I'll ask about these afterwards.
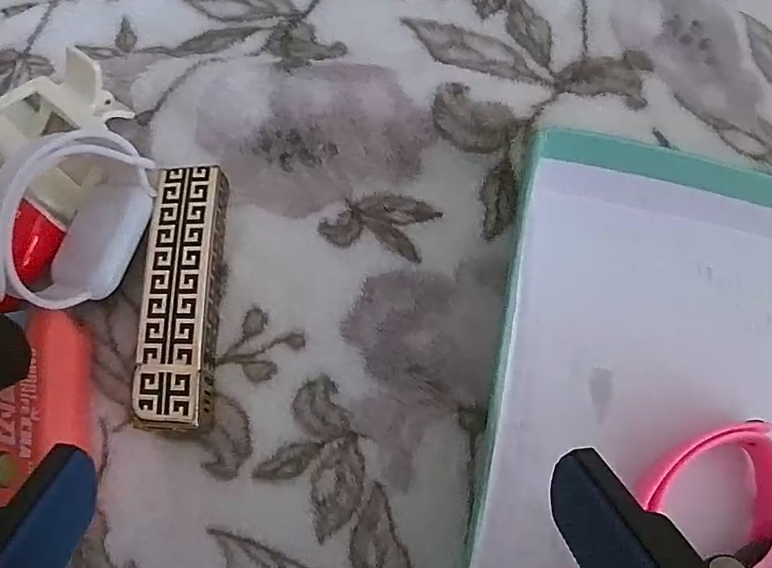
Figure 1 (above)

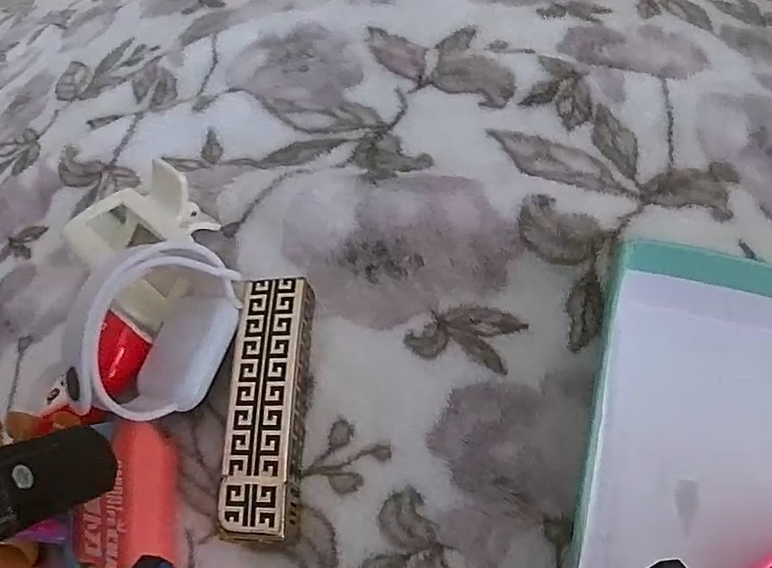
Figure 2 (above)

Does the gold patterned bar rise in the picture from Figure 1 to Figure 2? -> no
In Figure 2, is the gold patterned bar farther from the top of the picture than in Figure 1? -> yes
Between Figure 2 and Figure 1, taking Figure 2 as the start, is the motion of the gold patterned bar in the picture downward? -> no
